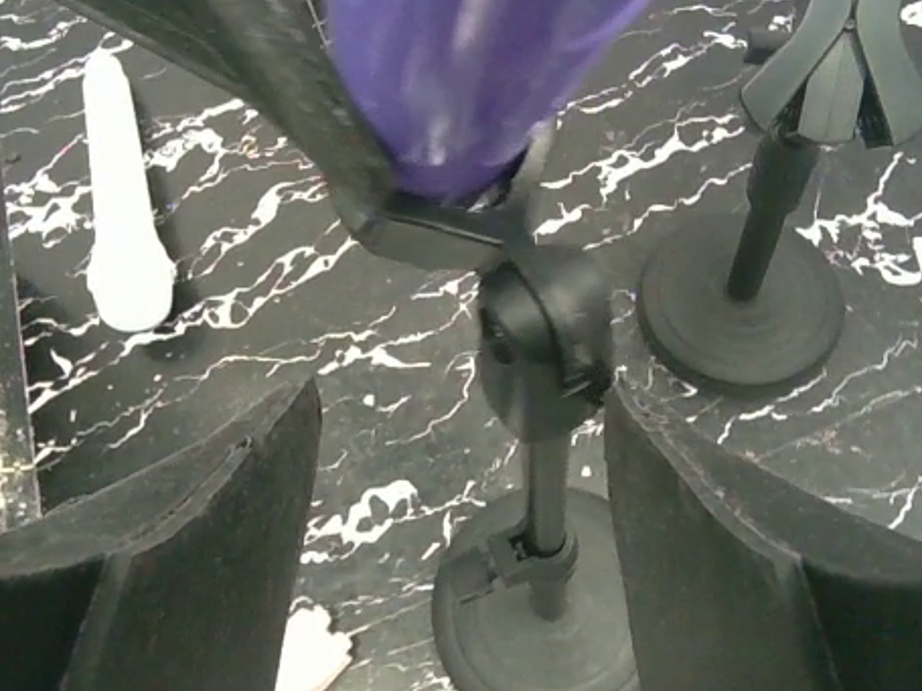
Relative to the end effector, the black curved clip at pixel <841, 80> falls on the right.
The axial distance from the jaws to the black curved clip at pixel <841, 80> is 11.2 centimetres.
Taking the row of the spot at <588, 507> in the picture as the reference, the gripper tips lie above it.
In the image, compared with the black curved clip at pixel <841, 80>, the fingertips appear lower.
